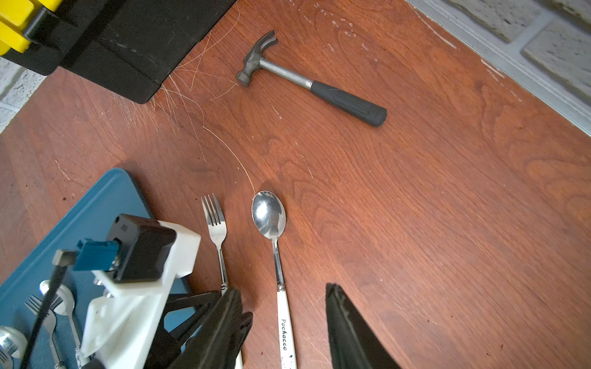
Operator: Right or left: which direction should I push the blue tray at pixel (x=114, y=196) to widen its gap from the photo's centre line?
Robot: left
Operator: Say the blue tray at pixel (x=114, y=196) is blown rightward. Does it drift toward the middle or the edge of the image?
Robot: the middle
